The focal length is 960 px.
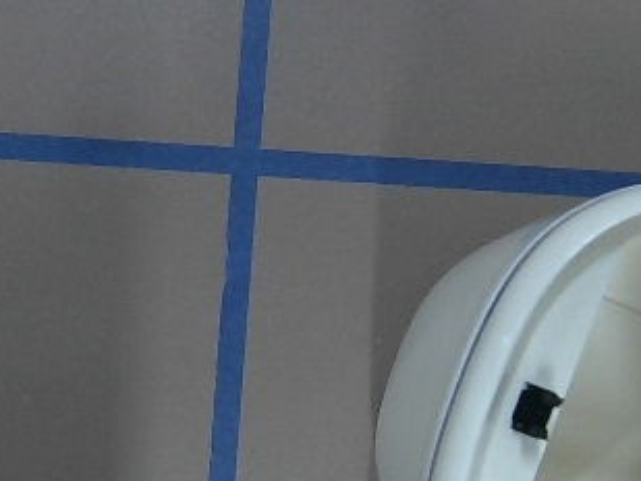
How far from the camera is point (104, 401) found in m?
0.35

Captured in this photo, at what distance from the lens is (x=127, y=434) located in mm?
349

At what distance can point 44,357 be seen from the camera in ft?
1.14

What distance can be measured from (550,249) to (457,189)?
0.14 m

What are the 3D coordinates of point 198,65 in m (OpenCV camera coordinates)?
(-0.046, -0.065, 0.358)

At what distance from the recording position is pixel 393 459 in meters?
0.30

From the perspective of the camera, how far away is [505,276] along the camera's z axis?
0.23m

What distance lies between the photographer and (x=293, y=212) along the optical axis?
0.36 meters

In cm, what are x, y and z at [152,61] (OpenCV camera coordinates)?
(-6.3, -6.7, 35.6)

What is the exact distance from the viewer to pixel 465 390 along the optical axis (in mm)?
226

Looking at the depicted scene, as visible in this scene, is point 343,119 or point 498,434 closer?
point 498,434

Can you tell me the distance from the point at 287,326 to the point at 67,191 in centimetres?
9.6

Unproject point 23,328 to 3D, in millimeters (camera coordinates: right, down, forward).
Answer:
(-111, 33, 347)

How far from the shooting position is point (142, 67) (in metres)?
0.36

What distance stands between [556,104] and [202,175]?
133 millimetres

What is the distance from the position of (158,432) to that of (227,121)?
0.12 m

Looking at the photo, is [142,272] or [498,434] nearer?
[498,434]

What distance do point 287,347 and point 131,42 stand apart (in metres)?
0.13

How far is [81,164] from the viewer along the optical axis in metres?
0.35
